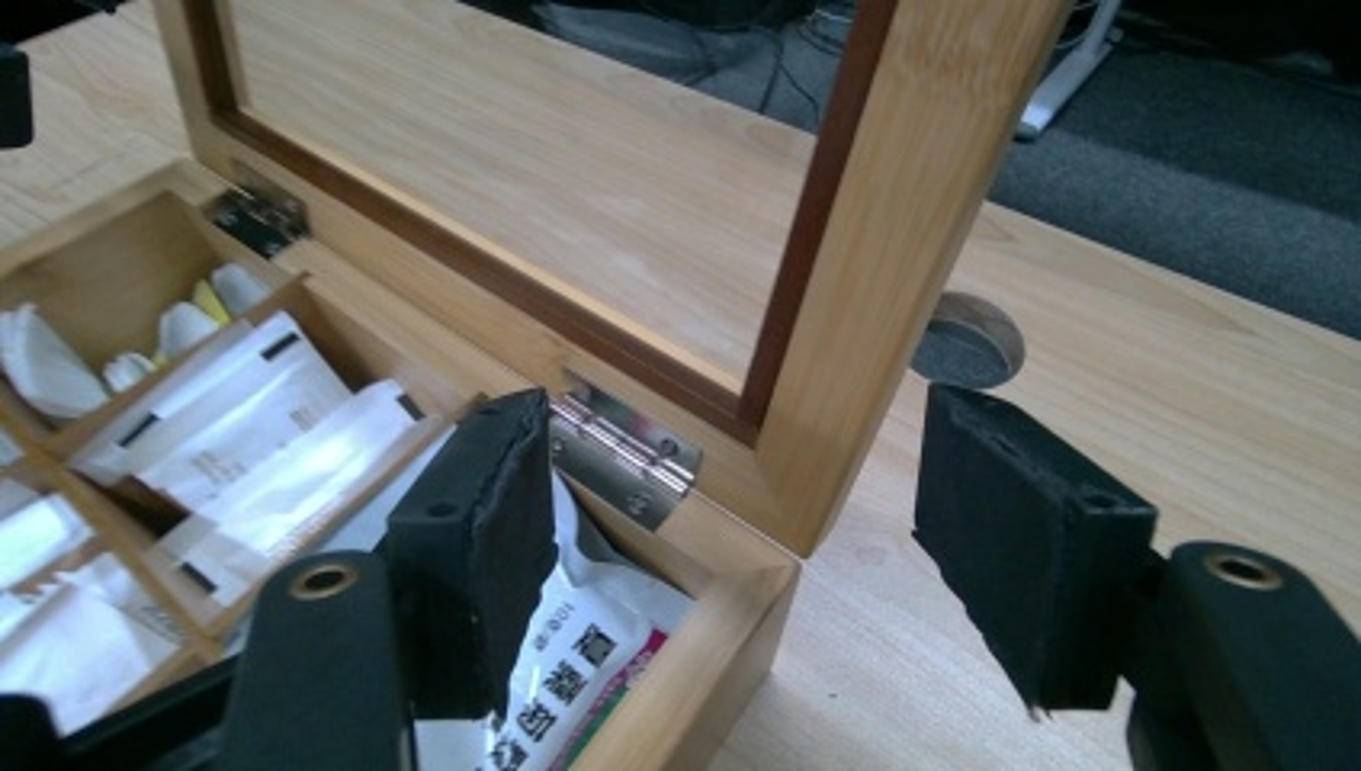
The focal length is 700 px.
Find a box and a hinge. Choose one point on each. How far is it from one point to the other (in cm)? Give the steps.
Box: at (467, 281), depth ~ 16.5 cm
Hinge: at (621, 454), depth ~ 15.2 cm
Difference across the image ~ 5.5 cm
Depth difference = 16.5 - 15.2 = 1.3 cm
Total distance = sqrt(difference across the image**2 + depth difference**2) = sqrt(5.5**2 + 1.3**2) = 5.7 cm
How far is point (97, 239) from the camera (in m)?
0.203
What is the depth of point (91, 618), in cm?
14.9
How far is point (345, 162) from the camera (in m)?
0.190
